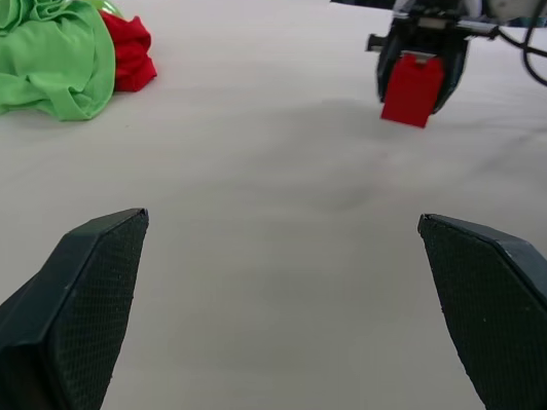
How far away does the point at (75, 131) sit from the point where this was shot in centimetres? Round it.
36 centimeters
Camera-to-point at (471, 2) range in centimetres? Round it.
32 centimeters
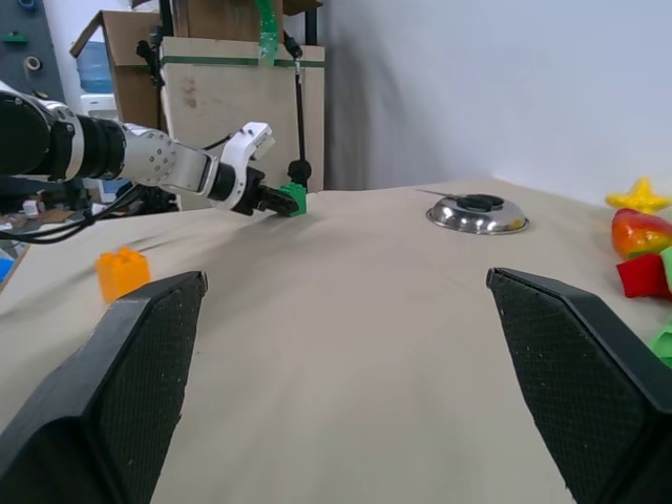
How far away does the point at (24, 299) sit from the point where this was shot in centimetres? Round it.
36 centimeters
Camera-to-point at (119, 21) range in centimetres? Round it.
112 centimeters
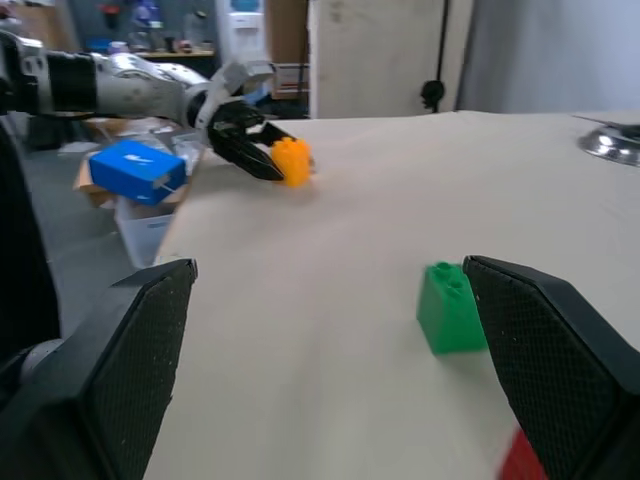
How far away does the point at (167, 402) sit from the point where this was shot in centimetres? Round it.
8 centimeters
Camera-to-point at (156, 321) range in centimetres? Round it.
8 centimeters
